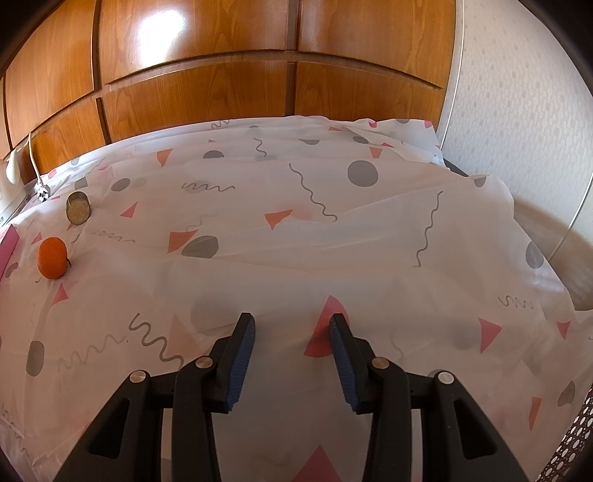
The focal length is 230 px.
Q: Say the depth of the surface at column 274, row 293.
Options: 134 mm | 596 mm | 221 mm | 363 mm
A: 134 mm
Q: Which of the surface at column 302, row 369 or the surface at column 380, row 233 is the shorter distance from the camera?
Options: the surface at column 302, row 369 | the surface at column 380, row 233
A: the surface at column 302, row 369
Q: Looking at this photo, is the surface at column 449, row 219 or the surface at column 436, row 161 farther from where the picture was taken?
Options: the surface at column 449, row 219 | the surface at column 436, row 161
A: the surface at column 436, row 161
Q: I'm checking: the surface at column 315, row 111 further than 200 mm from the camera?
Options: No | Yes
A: Yes
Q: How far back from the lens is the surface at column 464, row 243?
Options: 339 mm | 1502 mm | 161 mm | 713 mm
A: 161 mm
